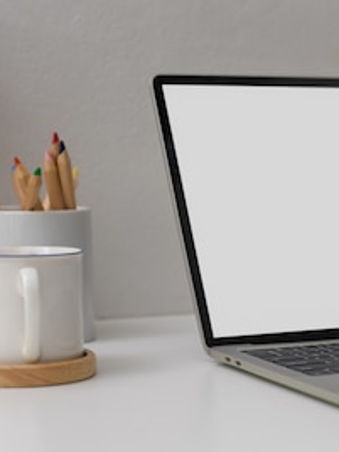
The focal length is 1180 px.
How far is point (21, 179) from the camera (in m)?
1.035
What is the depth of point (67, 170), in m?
1.056
